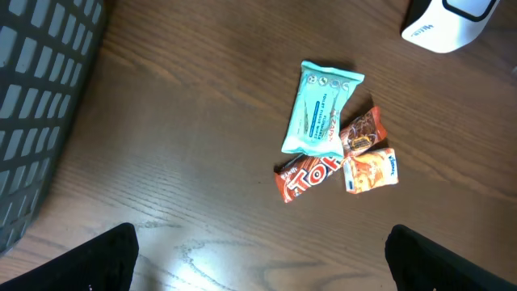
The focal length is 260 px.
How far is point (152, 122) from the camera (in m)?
0.346
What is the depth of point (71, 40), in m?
0.266
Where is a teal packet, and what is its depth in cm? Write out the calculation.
Location: (329, 84)
Opposite edges: (313, 155), (333, 68)
Span in the image = sqrt((333 - 313)**2 + (155 - 68)**2) = 89 px
True span ~ 12.1 cm
Distance = focal length * true span / span in the image = 260 * 12.1 / 89 = 35.3 cm
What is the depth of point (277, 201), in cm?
38.3
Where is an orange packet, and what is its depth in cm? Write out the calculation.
Location: (370, 168)
Opposite edges: (345, 177), (396, 164)
Span in the image = sqrt((396 - 345)**2 + (177 - 164)**2) = 53 px
True span ~ 7.4 cm
Distance = focal length * true span / span in the image = 260 * 7.4 / 53 = 36.3 cm
